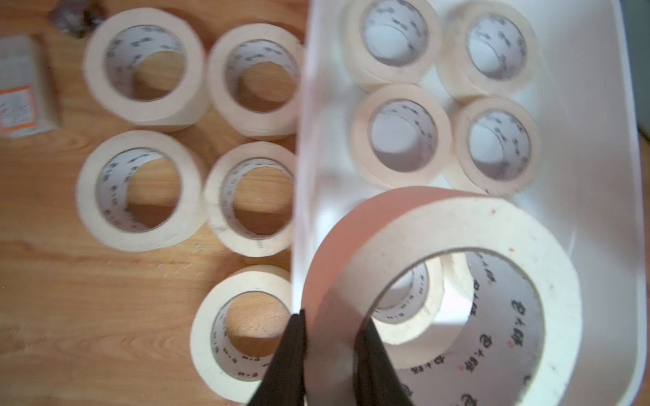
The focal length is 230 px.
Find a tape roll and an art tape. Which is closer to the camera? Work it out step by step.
Tape roll: at (109, 168), depth ~ 23.0 cm
Art tape: at (513, 353), depth ~ 10.2 cm
Compare the depths: 10.2 < 23.0
Closer: art tape
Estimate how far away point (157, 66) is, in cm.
27.2
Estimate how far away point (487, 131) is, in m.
0.298
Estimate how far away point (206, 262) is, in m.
0.259
